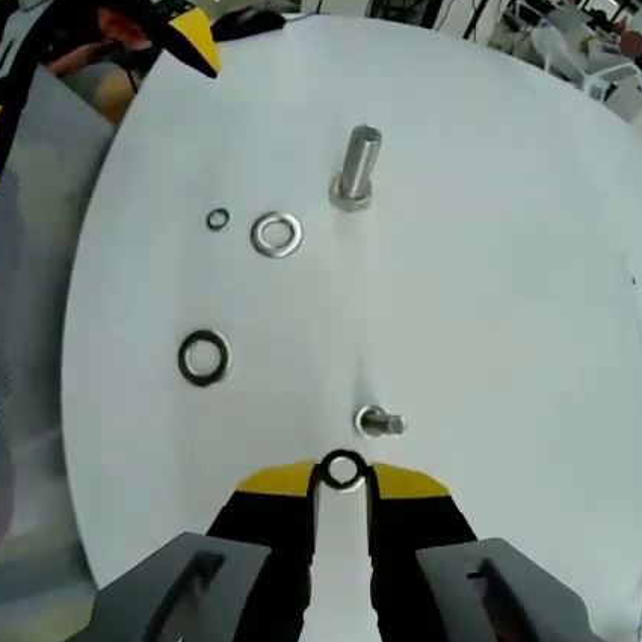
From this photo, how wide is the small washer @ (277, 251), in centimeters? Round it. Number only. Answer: 3
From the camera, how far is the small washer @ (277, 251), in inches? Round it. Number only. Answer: 8
